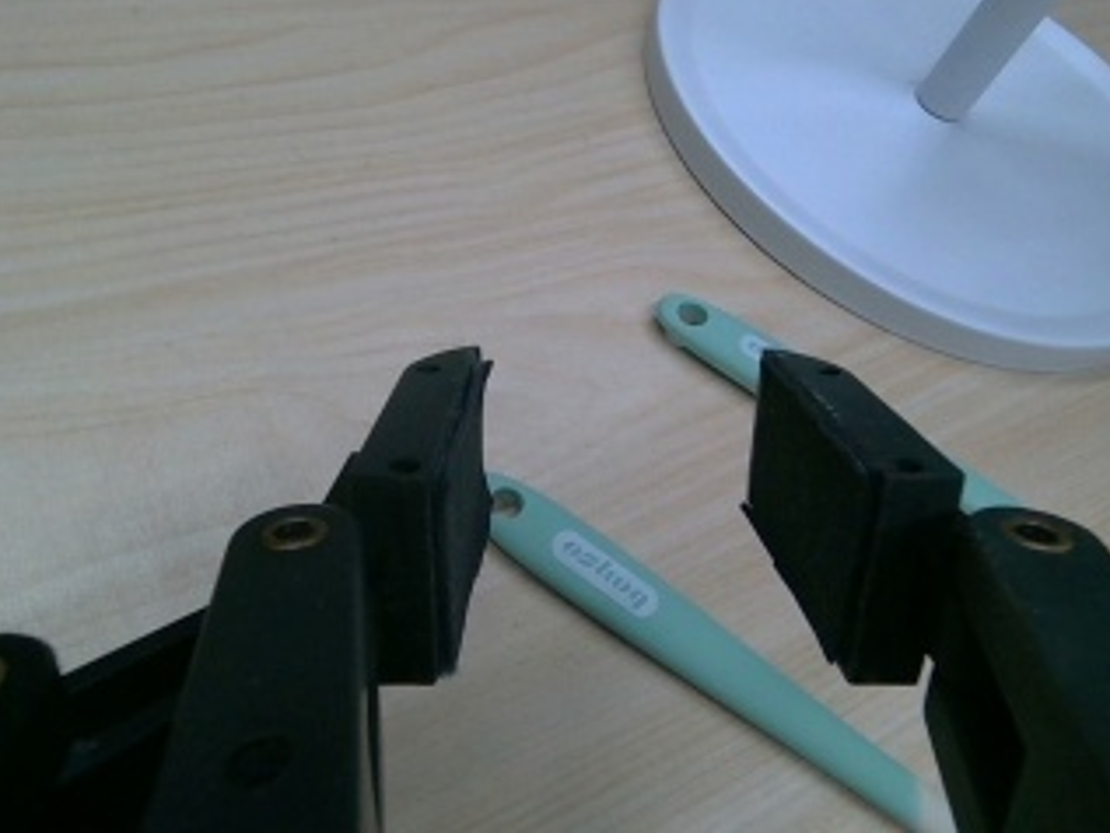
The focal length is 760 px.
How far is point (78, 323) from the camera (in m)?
0.16
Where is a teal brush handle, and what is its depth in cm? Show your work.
Location: (547, 540)
Edge pixels: (698, 684), (730, 639)
Size in pixels = √((730 − 698)² + (684 − 639)²) = 55 px
Real size ≈ 1.1 cm
Distance from the camera = focal length × real size ÷ size in pixels = 760 × 1.1 ÷ 55 = 15.2 cm
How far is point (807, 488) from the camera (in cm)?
9.5
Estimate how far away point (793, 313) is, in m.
0.21
